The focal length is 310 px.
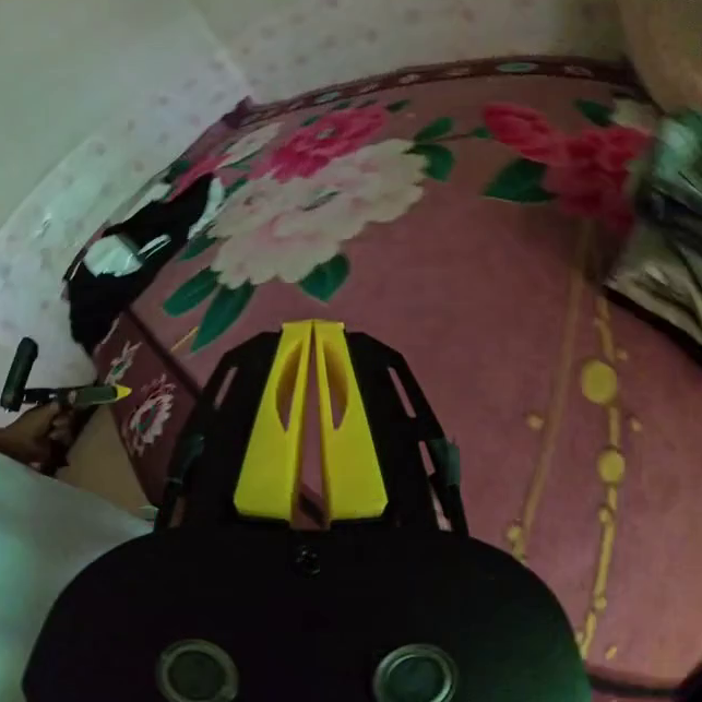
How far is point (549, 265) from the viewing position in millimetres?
476

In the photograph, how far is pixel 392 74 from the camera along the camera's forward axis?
1256 mm

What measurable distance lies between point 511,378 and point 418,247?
1.064 feet

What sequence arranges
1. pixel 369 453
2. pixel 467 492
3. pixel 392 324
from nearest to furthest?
pixel 369 453
pixel 467 492
pixel 392 324

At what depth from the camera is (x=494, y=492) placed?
1.160ft

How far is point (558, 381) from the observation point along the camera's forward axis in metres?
0.389

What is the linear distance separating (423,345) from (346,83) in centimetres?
183.5

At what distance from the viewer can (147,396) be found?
648mm

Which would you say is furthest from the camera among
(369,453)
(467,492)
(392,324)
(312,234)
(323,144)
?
(323,144)

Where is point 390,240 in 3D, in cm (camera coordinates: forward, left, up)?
(64.0, -9.0, 23.8)

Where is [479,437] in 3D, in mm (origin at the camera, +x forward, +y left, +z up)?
(396, -177, -118)

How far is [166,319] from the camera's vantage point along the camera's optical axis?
0.802m

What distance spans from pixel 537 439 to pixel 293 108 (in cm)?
209.2

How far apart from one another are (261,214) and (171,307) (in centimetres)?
42.2

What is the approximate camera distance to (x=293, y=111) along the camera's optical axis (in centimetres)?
149.0

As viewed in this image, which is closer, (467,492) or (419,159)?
(467,492)

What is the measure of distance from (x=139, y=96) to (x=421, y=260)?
7.215 ft

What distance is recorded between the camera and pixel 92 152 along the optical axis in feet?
3.923

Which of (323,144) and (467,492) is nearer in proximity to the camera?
(467,492)

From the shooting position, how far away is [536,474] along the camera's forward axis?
1.130 ft

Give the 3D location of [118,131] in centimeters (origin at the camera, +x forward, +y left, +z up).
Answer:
(126.4, 146.1, 141.6)

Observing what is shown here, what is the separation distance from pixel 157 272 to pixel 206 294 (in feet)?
1.415

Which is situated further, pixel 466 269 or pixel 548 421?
pixel 466 269
